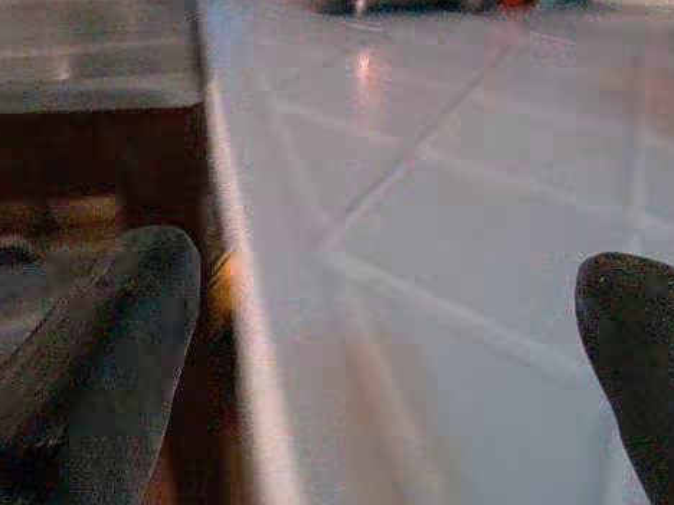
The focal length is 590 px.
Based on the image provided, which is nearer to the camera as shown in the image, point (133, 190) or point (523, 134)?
point (523, 134)

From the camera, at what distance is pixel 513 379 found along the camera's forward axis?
177 millimetres

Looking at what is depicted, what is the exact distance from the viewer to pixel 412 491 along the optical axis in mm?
141

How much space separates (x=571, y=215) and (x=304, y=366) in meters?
0.159

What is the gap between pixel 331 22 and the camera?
0.583m

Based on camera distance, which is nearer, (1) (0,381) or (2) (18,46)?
(1) (0,381)

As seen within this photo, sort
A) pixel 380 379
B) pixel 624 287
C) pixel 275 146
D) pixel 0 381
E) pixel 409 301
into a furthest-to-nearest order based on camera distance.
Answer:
1. pixel 275 146
2. pixel 409 301
3. pixel 380 379
4. pixel 624 287
5. pixel 0 381

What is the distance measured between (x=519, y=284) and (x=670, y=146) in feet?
0.683

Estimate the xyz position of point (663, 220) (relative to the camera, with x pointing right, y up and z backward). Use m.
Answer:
(0.154, 0.015, -0.272)

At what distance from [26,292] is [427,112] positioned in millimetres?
769

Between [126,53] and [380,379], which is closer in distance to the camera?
[380,379]

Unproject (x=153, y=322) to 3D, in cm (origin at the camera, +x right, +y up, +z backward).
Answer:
(-2.5, -1.0, -8.2)

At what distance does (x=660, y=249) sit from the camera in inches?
9.83

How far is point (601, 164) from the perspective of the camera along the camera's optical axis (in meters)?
0.321

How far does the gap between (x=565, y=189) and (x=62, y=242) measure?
0.888 m

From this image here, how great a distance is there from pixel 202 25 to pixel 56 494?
21.73 inches

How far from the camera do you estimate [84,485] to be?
65mm

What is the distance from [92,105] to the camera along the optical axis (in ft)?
1.233

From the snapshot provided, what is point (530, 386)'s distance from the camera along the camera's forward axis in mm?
175

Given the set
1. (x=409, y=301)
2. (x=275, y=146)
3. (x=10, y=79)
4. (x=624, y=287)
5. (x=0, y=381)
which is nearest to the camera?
(x=0, y=381)

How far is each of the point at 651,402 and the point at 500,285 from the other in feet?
0.457

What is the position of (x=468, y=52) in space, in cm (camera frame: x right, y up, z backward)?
(11.8, 17.9, -51.4)

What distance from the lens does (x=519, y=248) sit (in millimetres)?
242
